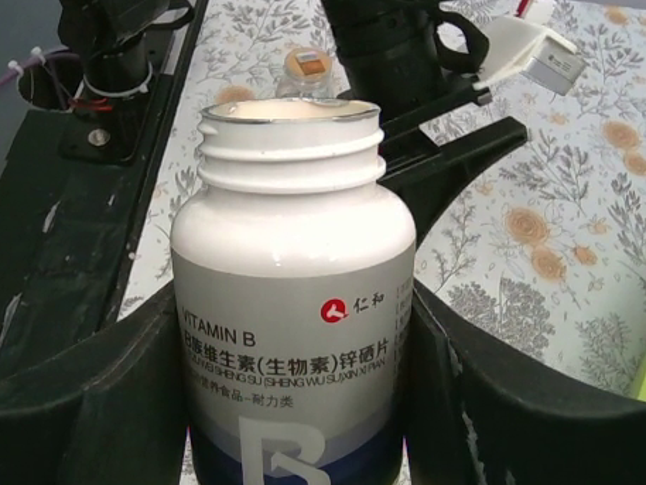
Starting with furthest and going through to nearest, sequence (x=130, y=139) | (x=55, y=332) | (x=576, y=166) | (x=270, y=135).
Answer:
(x=576, y=166), (x=130, y=139), (x=55, y=332), (x=270, y=135)

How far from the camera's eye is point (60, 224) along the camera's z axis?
45.3 cm

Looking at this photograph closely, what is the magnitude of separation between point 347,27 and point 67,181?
0.986 feet

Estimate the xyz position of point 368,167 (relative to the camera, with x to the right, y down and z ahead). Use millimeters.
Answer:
(8, -14, 101)

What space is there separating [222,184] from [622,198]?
21.17 inches

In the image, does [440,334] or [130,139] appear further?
[130,139]

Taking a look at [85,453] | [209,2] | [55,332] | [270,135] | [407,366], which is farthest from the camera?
[209,2]

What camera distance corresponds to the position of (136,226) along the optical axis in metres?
0.461

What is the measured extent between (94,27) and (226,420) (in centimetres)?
41.6

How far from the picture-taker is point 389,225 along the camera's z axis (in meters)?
0.102

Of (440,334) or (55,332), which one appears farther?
(55,332)

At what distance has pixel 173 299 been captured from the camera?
0.399 feet

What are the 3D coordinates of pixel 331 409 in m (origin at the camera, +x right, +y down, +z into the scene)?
(0.001, 0.031, 0.104)

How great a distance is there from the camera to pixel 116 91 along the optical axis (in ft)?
1.658

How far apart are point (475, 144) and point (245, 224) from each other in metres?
0.250

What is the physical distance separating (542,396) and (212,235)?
58mm

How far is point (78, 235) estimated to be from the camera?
1.475 feet

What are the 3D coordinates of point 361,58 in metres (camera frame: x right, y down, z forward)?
(0.022, -0.105, 0.314)

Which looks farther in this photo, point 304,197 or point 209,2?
point 209,2

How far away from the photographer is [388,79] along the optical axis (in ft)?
1.038

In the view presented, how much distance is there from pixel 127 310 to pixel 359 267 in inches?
14.12

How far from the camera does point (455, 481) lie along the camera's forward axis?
9.1cm

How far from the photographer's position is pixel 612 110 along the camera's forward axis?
23.90 inches
